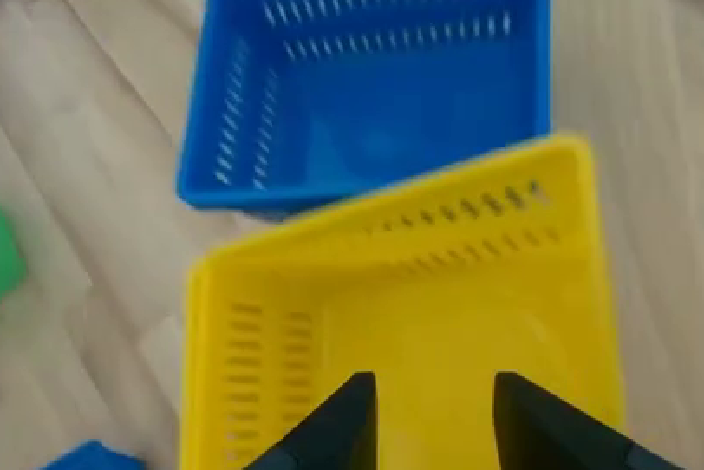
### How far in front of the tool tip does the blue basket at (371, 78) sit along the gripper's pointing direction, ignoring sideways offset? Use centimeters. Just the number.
21.2

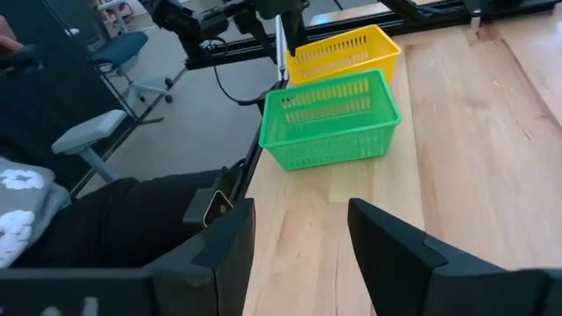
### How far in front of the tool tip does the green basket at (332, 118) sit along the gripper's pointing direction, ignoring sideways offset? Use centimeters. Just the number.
29.8

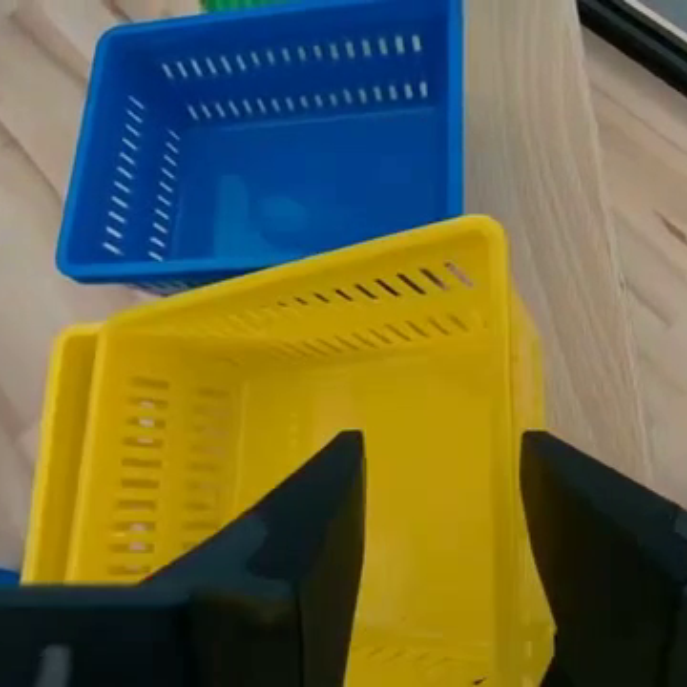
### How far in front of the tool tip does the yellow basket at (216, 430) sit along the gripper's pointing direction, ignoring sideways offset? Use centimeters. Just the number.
10.7

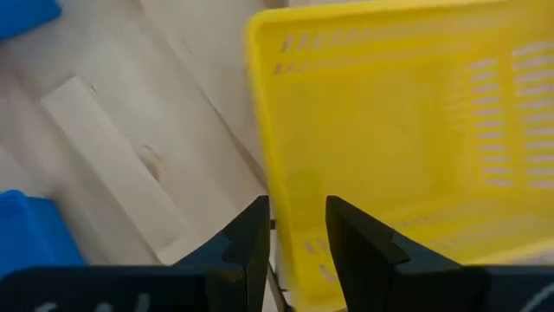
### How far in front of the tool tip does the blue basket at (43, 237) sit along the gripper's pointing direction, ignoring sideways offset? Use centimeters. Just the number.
9.0

